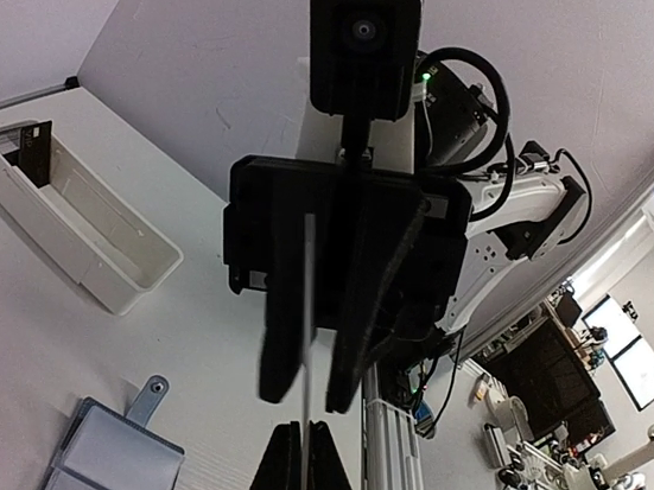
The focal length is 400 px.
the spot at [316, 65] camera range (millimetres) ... 126
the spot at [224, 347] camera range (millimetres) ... 481
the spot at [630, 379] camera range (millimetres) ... 3955
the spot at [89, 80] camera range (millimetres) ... 651
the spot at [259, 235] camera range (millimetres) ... 166
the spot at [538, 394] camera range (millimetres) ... 1818
